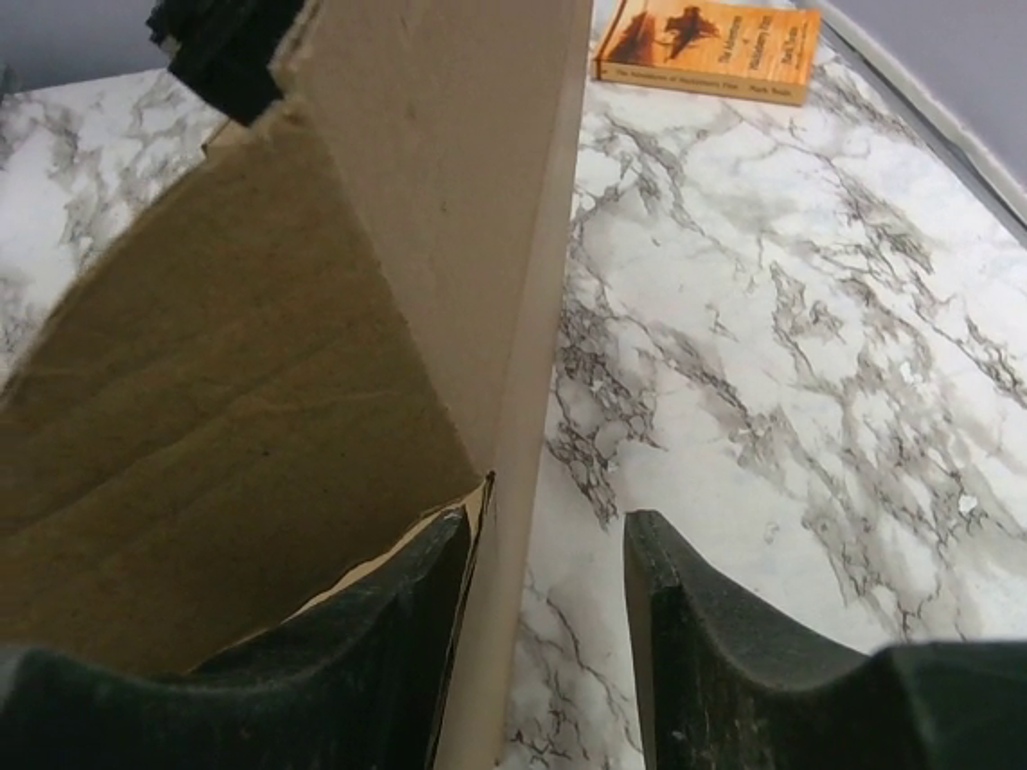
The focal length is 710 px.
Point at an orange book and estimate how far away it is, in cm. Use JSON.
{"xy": [722, 49], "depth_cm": 57.4}
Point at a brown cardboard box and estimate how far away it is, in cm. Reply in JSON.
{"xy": [306, 355], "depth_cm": 10.2}
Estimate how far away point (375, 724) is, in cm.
7.6
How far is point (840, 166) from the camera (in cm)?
51.7
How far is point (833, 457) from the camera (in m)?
0.379
